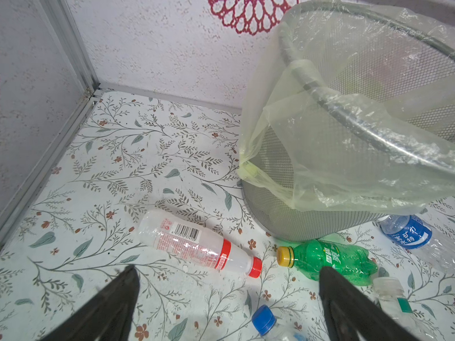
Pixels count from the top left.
### Would the test x > width / 2 evaluate to true for the blue-capped bottle at (407, 230)?
yes

### Someone behind the camera has a finger on the blue-capped bottle at (407, 230). Should I tell them to slide it right or left to reach the blue cap at (263, 318)?
left

### Turn this photo upside down. Is the yellow cap at (284, 253) then to the left or right of the gripper?
left

